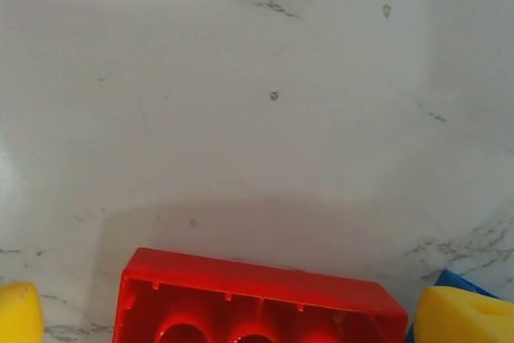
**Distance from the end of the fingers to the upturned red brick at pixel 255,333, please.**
I'd put it at 0.4 inches.

